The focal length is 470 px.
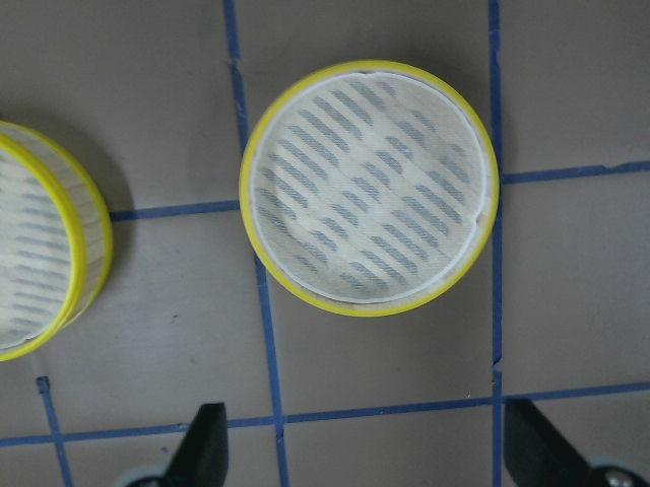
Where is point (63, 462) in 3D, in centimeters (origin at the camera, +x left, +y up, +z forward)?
(29.4, -24.4, 52.4)

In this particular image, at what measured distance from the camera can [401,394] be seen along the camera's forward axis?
507mm

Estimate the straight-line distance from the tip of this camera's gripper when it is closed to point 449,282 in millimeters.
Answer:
293

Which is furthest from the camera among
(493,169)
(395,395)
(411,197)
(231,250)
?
(395,395)

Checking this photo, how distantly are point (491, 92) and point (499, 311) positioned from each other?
0.22m

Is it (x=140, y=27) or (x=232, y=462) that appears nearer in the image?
(x=140, y=27)

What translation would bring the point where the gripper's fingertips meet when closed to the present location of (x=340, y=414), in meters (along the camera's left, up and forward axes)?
(-0.003, -0.128, 0.352)

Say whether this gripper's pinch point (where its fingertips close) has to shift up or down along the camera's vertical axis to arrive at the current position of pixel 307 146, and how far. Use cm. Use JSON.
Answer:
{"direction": "up", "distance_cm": 14.5}

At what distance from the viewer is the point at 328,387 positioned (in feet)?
1.66

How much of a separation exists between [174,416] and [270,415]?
0.10 metres

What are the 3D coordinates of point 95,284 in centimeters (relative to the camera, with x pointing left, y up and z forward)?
(22.0, -3.9, 44.9)

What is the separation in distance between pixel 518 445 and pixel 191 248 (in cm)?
38.8

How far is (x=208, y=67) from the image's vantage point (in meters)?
0.43

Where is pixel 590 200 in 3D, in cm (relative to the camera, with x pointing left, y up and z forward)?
(-25.7, 4.2, 46.0)

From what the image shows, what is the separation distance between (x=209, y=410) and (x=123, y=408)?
431 millimetres

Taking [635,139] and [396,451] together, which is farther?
[396,451]

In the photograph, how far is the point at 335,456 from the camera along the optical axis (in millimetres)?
523

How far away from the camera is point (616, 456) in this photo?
52.5cm

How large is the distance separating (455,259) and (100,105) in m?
0.36

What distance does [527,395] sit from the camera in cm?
50.7

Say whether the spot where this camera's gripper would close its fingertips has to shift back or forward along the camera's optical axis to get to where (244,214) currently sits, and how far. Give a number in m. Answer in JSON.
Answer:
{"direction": "forward", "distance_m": 0.262}

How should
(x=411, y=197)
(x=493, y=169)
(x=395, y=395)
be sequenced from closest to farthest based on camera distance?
(x=493, y=169) < (x=411, y=197) < (x=395, y=395)

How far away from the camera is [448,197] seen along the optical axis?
0.43 metres

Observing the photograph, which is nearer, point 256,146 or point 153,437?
point 256,146

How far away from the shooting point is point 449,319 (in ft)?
1.60

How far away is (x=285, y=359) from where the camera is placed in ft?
1.63

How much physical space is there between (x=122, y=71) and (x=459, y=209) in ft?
1.09
